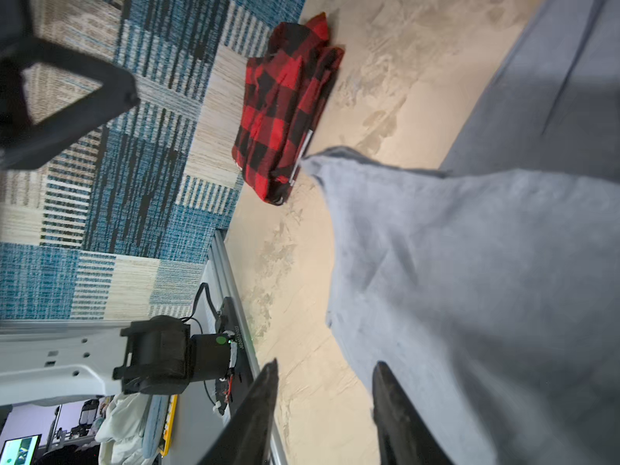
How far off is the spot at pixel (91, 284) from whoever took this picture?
619 mm
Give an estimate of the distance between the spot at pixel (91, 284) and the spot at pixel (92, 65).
649 mm
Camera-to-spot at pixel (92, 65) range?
130 mm
